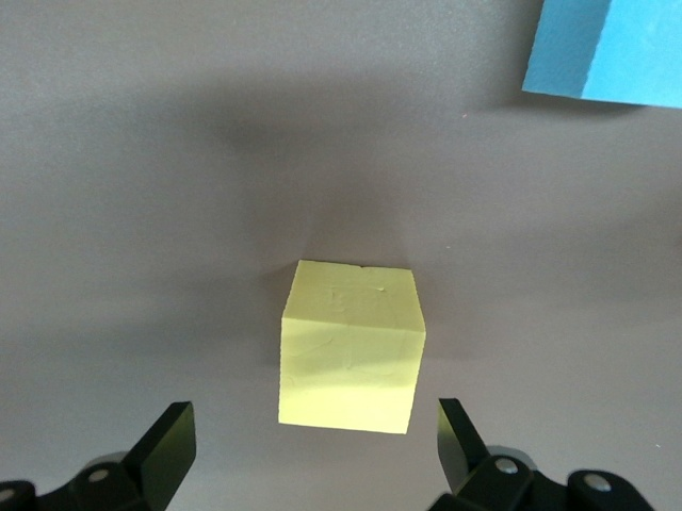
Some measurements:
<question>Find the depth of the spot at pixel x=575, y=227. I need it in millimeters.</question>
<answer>213</answer>
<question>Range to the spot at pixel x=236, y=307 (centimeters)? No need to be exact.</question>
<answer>24</answer>
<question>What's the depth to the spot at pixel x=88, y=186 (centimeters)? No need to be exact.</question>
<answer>21</answer>
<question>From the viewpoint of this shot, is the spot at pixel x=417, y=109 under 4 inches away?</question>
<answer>No.</answer>
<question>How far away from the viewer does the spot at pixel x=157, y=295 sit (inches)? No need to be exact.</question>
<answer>9</answer>
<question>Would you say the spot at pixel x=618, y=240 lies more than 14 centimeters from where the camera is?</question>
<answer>Yes.</answer>
